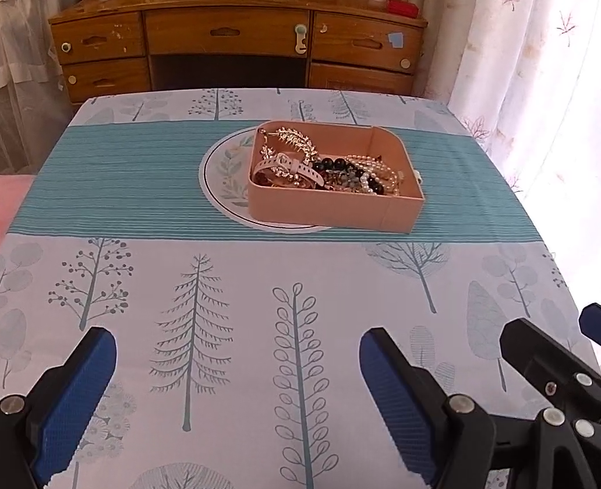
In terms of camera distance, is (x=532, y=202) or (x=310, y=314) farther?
(x=532, y=202)

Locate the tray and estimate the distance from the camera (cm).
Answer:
[333,213], 34.8 cm

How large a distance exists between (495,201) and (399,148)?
0.160 m

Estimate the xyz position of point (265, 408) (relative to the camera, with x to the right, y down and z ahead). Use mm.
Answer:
(-21, 119, 239)

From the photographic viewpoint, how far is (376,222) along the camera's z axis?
1.178 ft

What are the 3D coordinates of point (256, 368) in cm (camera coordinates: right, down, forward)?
(-3.1, 9.4, 25.9)

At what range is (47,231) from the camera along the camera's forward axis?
313mm

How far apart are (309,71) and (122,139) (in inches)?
28.20

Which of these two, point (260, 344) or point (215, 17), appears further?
point (215, 17)

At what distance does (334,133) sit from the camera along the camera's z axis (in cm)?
41.9

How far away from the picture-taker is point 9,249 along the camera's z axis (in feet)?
0.943

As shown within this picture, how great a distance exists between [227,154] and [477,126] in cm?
63.2

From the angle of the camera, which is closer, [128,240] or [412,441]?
[412,441]

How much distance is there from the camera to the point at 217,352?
0.860ft

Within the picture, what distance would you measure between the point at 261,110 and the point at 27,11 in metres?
1.071

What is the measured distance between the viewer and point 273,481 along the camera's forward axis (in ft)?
0.671

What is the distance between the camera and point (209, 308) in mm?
287

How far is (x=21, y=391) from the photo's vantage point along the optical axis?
0.203 m
